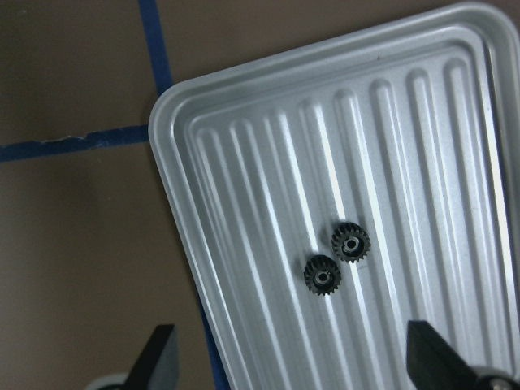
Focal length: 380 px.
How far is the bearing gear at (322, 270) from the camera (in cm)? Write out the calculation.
Physical span ~ 2.3 cm
Opposite edges: (322, 255), (322, 294)
Span in the image = 294 - 255 = 39 px
Distance from the camera = focal length * physical span / span in the image = 380 * 2.3 / 39 = 22.4 cm
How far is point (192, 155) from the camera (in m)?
0.22
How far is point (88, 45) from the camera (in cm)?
20.9
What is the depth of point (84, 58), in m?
0.21
